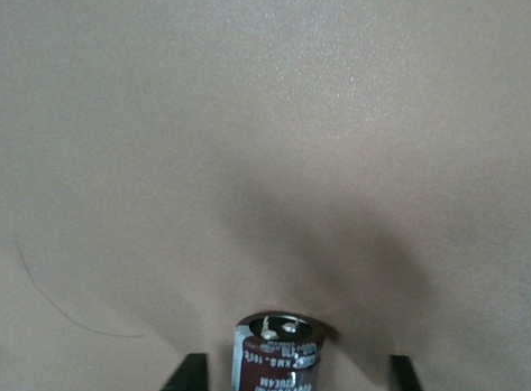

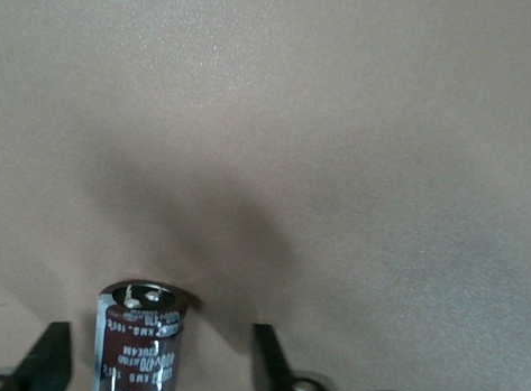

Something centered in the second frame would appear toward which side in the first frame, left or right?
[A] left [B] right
B
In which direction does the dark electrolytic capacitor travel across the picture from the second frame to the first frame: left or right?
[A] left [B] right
B
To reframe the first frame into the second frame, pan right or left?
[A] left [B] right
B
